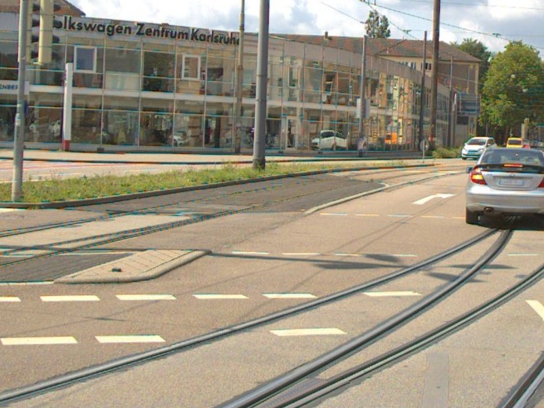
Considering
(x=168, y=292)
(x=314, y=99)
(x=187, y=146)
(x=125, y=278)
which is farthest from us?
(x=314, y=99)

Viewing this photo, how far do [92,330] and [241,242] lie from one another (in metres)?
6.23

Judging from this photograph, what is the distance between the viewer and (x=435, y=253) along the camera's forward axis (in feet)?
46.6

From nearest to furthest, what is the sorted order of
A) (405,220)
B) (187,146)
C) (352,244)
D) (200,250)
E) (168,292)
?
(168,292)
(200,250)
(352,244)
(405,220)
(187,146)

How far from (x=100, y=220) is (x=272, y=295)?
7.51 meters

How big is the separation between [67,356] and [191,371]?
937 millimetres

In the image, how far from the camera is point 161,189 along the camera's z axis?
2390 centimetres

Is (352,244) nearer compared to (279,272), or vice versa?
(279,272)

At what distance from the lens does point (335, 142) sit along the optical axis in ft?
254

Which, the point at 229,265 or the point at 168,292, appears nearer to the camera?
the point at 168,292

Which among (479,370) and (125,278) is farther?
(125,278)

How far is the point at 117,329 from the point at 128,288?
6.29ft

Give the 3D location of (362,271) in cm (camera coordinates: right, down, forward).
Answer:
(100, 71, 1209)

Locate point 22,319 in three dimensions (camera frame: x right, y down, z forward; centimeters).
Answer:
(-195, 85, 885)

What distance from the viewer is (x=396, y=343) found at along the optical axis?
26.4 ft

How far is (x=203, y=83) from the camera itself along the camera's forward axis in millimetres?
71231

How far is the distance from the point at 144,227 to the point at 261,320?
7445 millimetres

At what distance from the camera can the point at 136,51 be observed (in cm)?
6647

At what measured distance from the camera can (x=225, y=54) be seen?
2762 inches

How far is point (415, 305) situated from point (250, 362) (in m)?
3.02

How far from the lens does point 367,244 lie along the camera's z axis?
15.0 meters

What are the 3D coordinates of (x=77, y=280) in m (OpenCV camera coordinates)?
(-1.86, 0.69, 10.79)

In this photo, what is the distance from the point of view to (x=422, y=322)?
903 centimetres
